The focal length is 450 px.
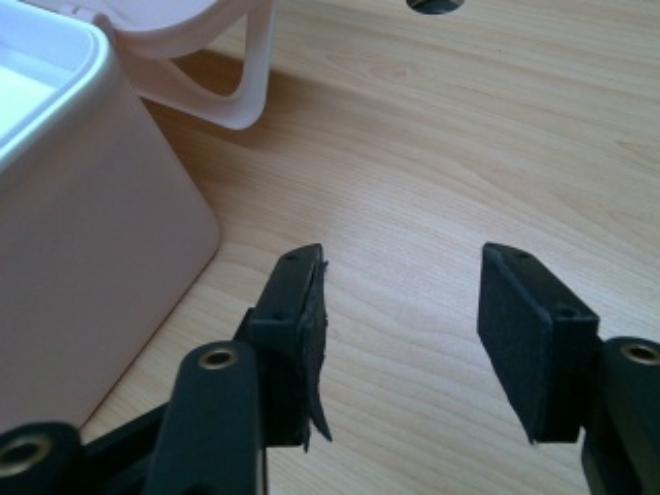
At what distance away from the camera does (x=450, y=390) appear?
217 mm

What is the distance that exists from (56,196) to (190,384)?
5.46 inches

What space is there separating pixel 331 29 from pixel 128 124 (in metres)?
0.24

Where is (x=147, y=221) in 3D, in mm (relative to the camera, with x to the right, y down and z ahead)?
(-85, -12, 217)

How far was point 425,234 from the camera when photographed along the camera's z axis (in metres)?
0.26

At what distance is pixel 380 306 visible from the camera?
0.24 meters

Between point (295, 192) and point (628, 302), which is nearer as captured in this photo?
point (628, 302)

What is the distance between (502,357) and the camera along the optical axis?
87 mm

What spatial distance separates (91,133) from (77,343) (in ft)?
0.32

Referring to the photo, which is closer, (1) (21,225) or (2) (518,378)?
(2) (518,378)

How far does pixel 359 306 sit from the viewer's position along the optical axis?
0.25m

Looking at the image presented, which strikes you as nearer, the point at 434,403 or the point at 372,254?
the point at 434,403

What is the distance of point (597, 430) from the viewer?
0.07 m

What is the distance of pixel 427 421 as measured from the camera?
0.21 m

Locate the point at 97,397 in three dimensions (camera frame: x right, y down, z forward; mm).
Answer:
(-117, 76, 235)

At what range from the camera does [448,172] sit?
11.05 inches

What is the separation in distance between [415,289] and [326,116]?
14.7cm
